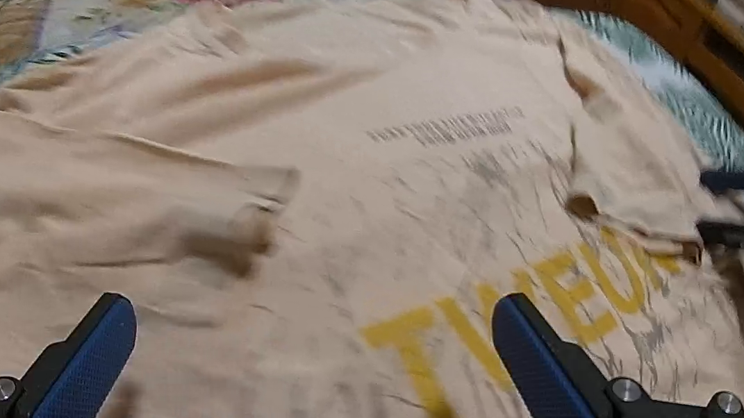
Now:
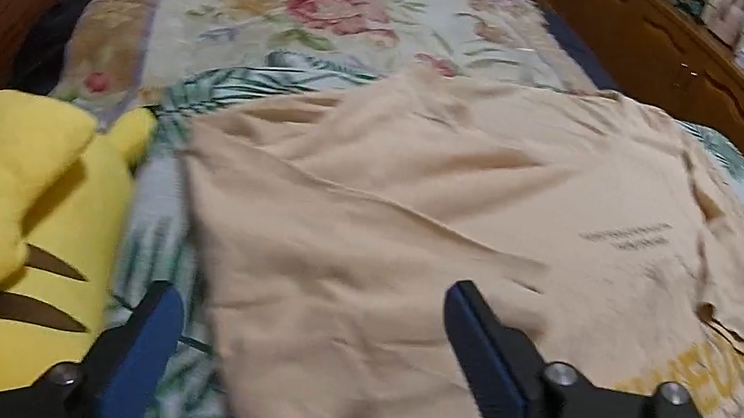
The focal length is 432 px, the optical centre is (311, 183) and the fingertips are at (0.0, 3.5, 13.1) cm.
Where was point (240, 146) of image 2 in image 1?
[3, 117]
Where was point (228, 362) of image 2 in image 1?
out of view
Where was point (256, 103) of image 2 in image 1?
[25, 77]
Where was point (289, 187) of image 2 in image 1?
[33, 142]
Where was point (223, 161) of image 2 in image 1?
out of view
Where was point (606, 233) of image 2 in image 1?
[410, 128]
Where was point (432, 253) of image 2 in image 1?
[153, 176]
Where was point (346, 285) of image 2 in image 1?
[62, 218]
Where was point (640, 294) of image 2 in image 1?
[455, 191]
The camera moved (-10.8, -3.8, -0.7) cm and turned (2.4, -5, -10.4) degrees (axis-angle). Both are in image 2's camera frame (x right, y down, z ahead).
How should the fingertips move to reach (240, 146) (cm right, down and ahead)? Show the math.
In image 1: (3, 117)
Lens distortion: too large to triangulate
Depth ≈ 21.5 cm
Right of the camera = (x − centre x) × depth / focal length = (240 − 311) × 21.5 / 432 = -3.5 cm
Down from the camera = (y − centre y) × depth / focal length = (146 − 183) × 21.5 / 432 = -1.8 cm
From the fingertips = (right, down, depth) − fingertips = (-3.5, -1.8, 21.5) − (0.0, 3.5, 13.1) = (-3.5, -5.3, 8.4) cm
Would closing now pinch that exact spot? no
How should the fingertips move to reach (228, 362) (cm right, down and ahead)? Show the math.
In image 1: out of view, so can't triangulate
Depth ≈ 14.7 cm
Right of the camera ≈ -3.1 cm
Down from the camera ≈ 6.6 cm
From the fingertips = (right, down, depth) − fingertips = (-3.1, 6.6, 14.7) − (0.0, 3.5, 13.1) = (-3.1, 3.1, 1.6) cm
Would closing now pinch that exact spot? no
